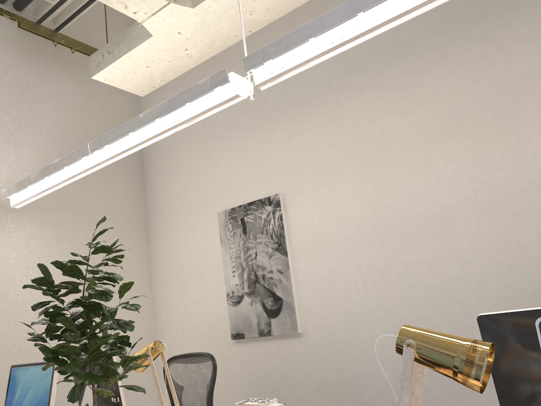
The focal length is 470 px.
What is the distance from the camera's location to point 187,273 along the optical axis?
4.69 metres

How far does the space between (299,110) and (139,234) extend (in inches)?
87.1

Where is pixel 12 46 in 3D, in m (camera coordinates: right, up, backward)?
(-2.40, 1.52, -4.36)

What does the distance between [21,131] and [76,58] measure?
1.13m

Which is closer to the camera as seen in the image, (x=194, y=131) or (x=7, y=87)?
(x=7, y=87)

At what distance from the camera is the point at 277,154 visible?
417cm

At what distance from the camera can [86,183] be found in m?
4.64

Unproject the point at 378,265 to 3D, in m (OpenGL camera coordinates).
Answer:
(0.80, -0.41, -3.50)

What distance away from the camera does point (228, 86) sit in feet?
7.84

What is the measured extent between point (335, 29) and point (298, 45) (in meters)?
0.17

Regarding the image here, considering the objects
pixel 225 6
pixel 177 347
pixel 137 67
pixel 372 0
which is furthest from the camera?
pixel 177 347

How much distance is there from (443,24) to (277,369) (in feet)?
9.81

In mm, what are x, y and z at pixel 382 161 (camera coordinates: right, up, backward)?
(854, 371, -3564)

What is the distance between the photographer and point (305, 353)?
3.79 metres

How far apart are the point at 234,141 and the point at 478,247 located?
2.39 metres

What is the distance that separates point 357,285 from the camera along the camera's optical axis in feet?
11.8

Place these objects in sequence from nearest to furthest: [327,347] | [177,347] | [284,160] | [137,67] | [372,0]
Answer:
[372,0]
[137,67]
[327,347]
[284,160]
[177,347]

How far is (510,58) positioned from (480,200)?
0.95 m

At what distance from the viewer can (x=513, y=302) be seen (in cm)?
294

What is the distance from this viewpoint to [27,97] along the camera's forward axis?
4356 mm

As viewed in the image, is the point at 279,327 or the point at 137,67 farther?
the point at 279,327

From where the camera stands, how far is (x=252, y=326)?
408 cm

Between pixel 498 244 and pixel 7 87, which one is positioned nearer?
pixel 498 244
